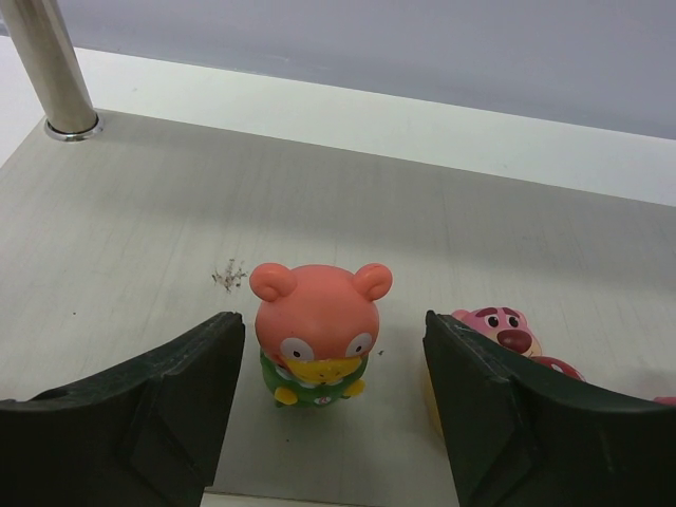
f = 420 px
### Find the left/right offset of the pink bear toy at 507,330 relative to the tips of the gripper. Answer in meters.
0.069 meters right

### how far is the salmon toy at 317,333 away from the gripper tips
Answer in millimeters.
about 26 millimeters

